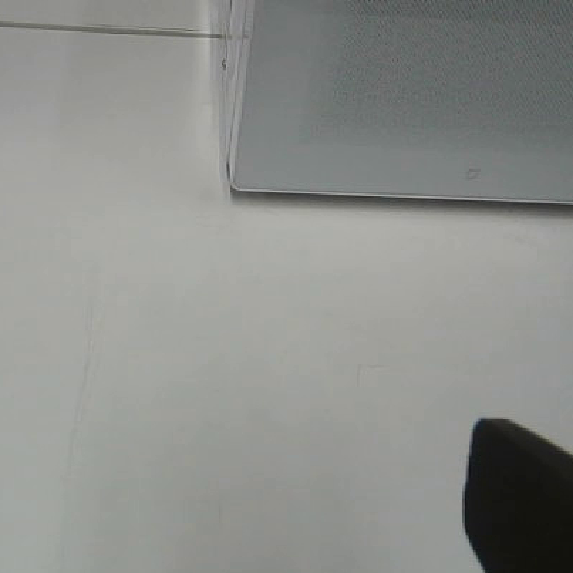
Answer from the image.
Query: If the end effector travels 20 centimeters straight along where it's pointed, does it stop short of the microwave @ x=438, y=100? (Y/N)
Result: Y
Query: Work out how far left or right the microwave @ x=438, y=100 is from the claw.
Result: right 6.8 inches
